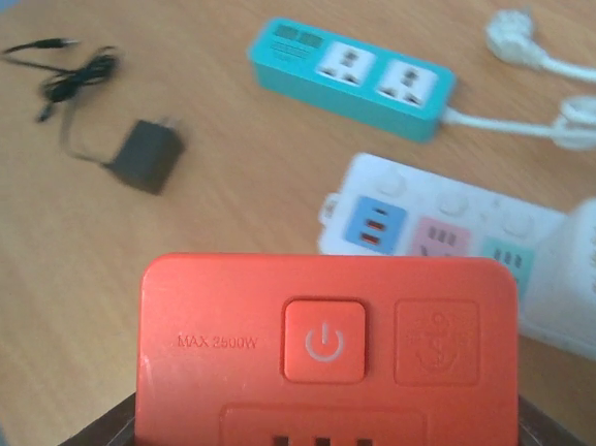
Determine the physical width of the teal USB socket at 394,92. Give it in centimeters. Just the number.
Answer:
5.7
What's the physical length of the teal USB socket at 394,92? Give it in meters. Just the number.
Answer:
0.160
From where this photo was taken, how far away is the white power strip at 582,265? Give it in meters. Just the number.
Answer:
0.186
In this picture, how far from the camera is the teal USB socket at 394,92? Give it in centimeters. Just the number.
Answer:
29.7
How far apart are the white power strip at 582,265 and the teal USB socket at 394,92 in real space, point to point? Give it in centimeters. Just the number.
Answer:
17.8
